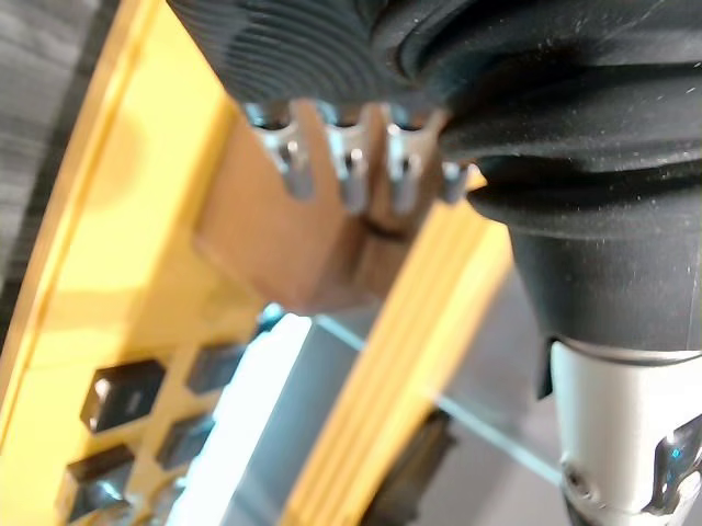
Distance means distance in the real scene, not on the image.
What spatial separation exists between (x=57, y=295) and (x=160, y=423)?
1.495ft

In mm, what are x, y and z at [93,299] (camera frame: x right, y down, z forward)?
(-416, 39, 515)

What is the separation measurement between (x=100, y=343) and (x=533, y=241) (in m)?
0.695

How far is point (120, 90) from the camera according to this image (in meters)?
0.415

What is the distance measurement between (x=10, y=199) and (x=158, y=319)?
29.5cm

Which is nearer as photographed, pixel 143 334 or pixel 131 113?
pixel 131 113

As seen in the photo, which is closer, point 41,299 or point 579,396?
point 579,396

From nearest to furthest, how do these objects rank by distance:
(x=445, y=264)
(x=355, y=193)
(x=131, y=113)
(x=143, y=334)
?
(x=355, y=193) < (x=445, y=264) < (x=131, y=113) < (x=143, y=334)

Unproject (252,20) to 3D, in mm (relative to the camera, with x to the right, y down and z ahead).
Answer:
(-24, -56, 73)

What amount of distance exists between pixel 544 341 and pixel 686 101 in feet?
0.211

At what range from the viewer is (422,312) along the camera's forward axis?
10.26 inches

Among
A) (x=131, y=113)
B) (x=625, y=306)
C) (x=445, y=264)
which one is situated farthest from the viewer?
(x=131, y=113)

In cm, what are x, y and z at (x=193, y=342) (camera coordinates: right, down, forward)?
(-38.0, 15.3, 75.0)

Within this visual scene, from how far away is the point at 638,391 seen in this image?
75 millimetres

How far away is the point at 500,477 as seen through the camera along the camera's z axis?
0.940 m

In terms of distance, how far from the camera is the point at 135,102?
0.434 meters

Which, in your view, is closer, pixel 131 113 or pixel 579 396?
pixel 579 396

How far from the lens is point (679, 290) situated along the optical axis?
62 mm

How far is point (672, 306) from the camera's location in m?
0.064

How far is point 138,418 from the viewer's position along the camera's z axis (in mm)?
651

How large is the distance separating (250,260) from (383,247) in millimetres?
217

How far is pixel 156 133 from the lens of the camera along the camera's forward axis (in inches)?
18.58

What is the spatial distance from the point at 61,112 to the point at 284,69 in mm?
677
